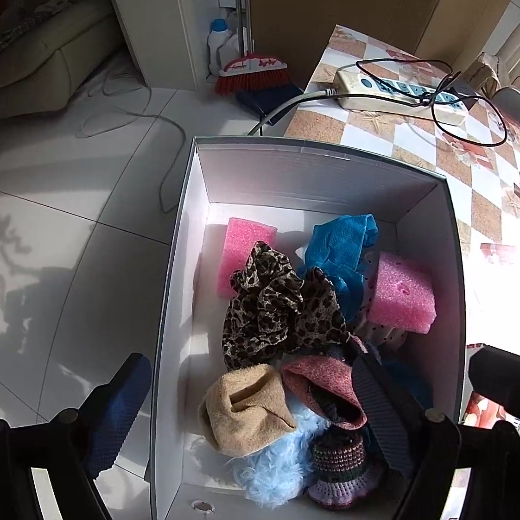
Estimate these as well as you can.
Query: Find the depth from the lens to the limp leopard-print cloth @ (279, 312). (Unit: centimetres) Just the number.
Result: 19.8
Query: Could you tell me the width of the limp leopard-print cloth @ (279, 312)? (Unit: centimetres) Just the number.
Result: 8.0
